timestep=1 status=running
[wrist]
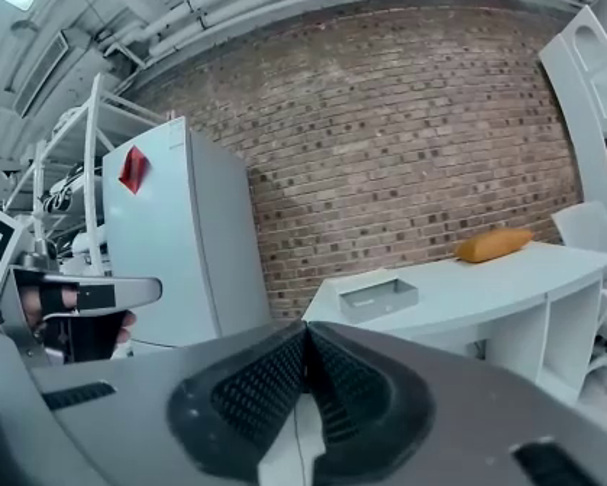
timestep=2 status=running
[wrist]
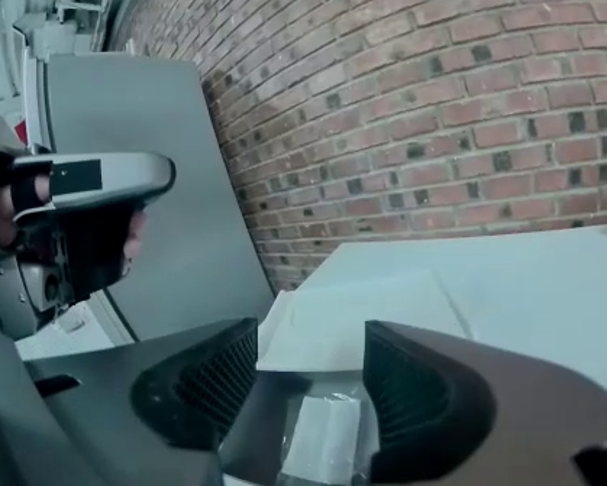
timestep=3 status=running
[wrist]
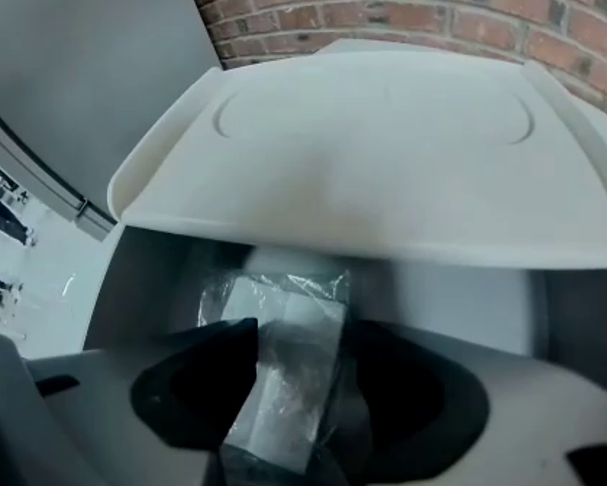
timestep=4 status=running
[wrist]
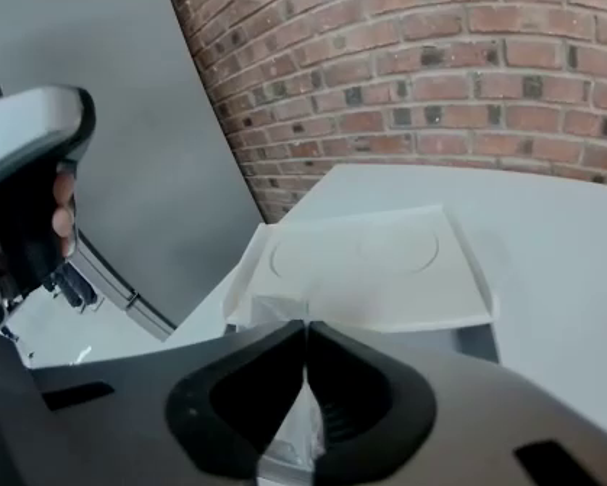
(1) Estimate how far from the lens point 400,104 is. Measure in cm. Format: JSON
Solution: {"result_cm": 37.8}
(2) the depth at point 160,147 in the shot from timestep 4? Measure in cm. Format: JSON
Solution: {"result_cm": 47.5}
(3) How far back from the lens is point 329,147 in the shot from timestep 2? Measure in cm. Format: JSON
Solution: {"result_cm": 55.7}
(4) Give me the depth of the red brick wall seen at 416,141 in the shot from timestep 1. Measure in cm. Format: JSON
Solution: {"result_cm": 104.1}
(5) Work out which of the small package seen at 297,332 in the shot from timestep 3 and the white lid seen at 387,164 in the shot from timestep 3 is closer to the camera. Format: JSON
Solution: {"result": "white lid"}
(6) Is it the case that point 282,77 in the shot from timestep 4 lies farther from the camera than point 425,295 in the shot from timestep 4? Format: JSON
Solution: {"result": true}
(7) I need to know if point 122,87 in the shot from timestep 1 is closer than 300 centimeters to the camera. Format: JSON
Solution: {"result": true}
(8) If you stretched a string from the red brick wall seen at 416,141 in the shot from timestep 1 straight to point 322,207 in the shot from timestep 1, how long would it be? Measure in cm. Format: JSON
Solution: {"result_cm": 64.8}
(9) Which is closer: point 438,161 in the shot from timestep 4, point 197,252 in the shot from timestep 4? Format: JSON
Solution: {"result": "point 438,161 in the shot from timestep 4"}
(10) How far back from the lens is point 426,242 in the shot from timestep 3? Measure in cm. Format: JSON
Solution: {"result_cm": 6.2}
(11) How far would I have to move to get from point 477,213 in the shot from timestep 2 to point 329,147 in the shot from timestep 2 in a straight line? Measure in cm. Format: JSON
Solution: {"result_cm": 41.1}
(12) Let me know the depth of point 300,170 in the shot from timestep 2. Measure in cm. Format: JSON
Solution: {"result_cm": 64.1}
